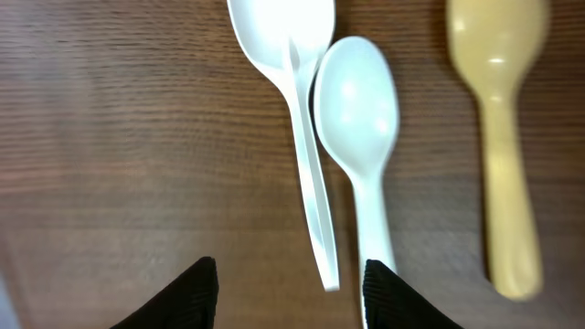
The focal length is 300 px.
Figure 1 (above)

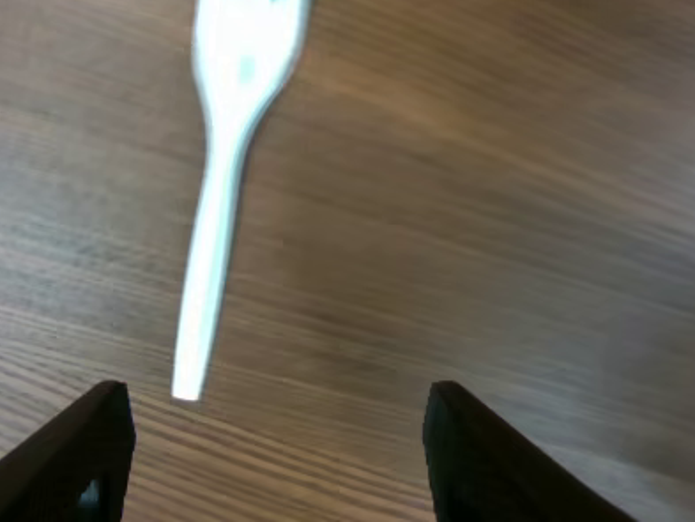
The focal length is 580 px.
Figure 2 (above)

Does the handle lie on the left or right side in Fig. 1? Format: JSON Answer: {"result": "right"}
